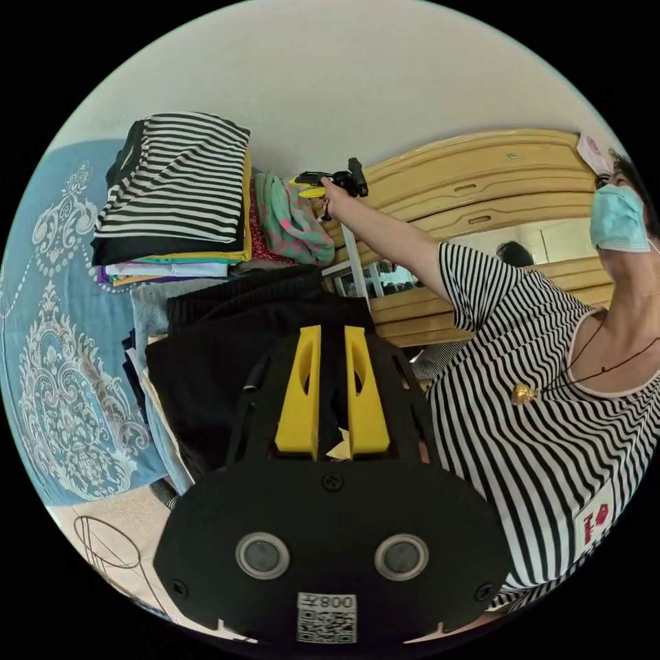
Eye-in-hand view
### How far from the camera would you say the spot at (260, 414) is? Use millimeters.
71

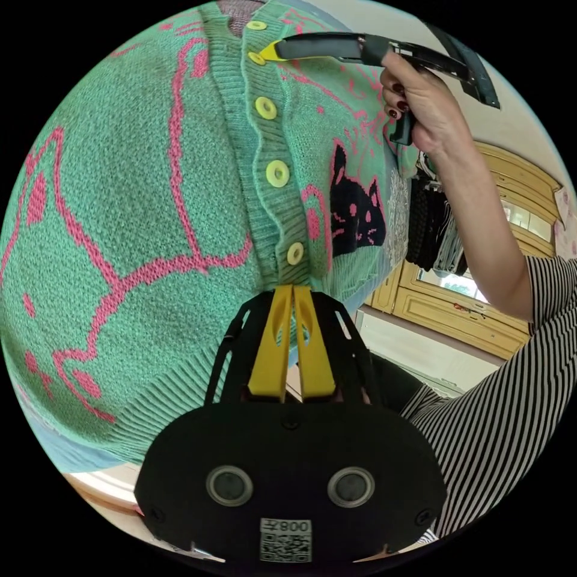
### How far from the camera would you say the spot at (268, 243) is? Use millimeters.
132

